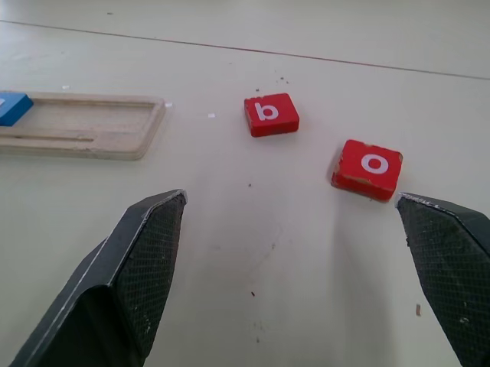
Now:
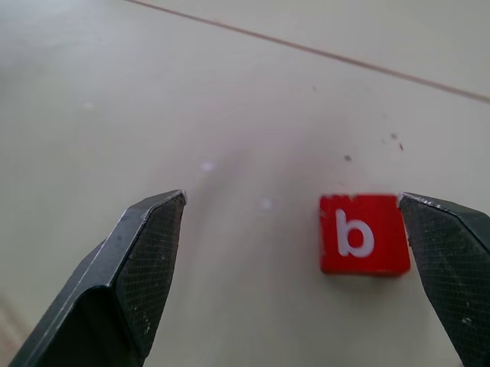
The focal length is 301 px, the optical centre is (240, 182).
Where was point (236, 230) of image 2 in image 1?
[181, 118]
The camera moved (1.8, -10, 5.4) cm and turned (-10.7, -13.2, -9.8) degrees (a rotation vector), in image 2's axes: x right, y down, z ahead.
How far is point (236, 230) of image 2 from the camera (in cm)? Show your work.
In image 1: (181, 118)
Lens distortion: small
Corrected for the turn = (181, 118) rotated by (10.7, 13.2, 9.8) degrees = (267, 54)
Shift in y = 54 − 230 = -176 px
Pixels from centre = 54 − 182 = -128 px
Depth = (focal length × move down − pixels from centre × move ahead) / shift = (301 × (-10) − (-128) × 5.4) / (-176) = (-3010 − (-691.2)) / (-176) = -2318.8 / (-176) = 13.2 cm
